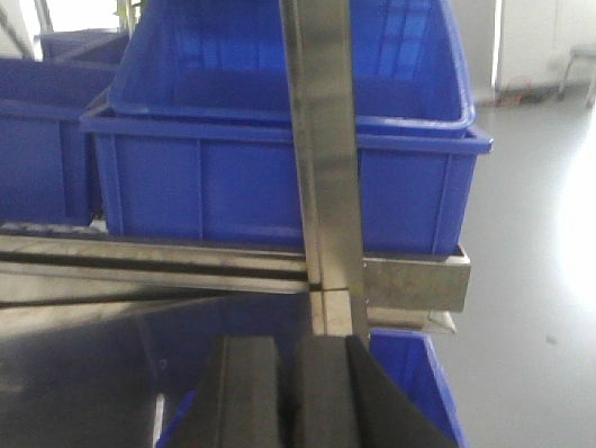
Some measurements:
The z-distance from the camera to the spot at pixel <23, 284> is 0.635m.
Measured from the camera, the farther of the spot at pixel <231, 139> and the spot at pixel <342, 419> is the spot at pixel <231, 139>.
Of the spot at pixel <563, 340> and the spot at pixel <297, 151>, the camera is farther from the spot at pixel <563, 340>.
